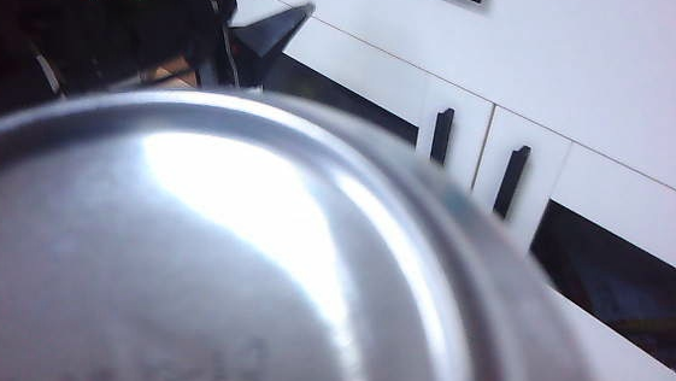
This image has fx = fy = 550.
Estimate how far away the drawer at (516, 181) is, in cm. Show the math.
Physical span ≈ 6.7 cm
Opposite edges: (479, 166), (549, 195)
Span in the image = sqrt((549 - 479)^2 + (195 - 166)^2) = 76 px
Distance from the camera = focal length * physical span / span in the image = 550 * 6.7 / 76 = 48.5 cm
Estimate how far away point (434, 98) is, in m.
0.532
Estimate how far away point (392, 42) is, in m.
0.536
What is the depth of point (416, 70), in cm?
53.1
